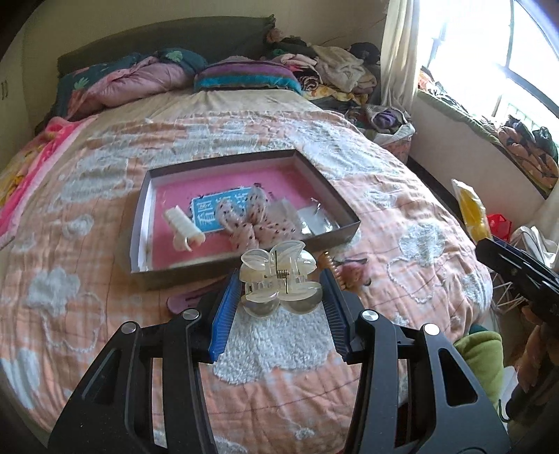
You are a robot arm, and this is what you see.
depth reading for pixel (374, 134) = 1332 millimeters
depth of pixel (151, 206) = 319 millimeters
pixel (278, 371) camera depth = 183 millimeters
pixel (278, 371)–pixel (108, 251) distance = 281 millimeters
